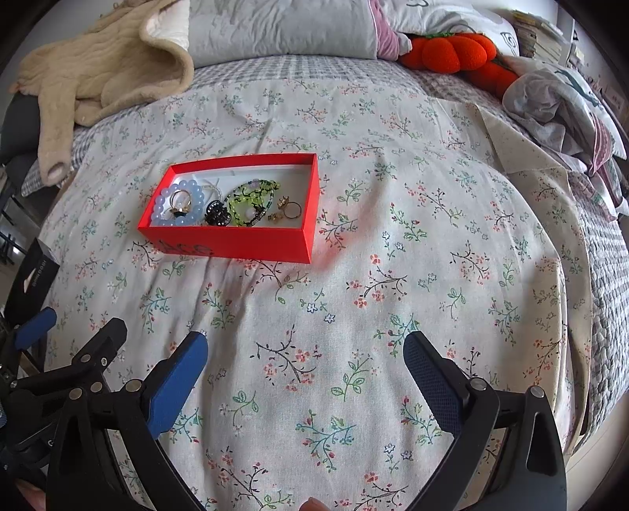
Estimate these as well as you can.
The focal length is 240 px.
<question>I need the actual distance from the spot at x=343, y=424 to the spot at x=322, y=306, not the on-screen one. Answer in cm.</question>
<answer>10.4</answer>
<question>Can you tell how far the spot at x=379, y=242 is from the camera, in cm?</question>
<answer>23.2</answer>
<question>Estimate the distance between the camera and the spot at x=322, y=306. Answer in cm.</question>
<answer>21.1</answer>
<question>how far apart the spot at x=472, y=184 and the spot at x=168, y=320
Answer in cm.</question>
<answer>41.8</answer>
<question>Of the spot at x=472, y=184 and the spot at x=276, y=124, which one is farther from the camera?</question>
<answer>spot at x=276, y=124</answer>
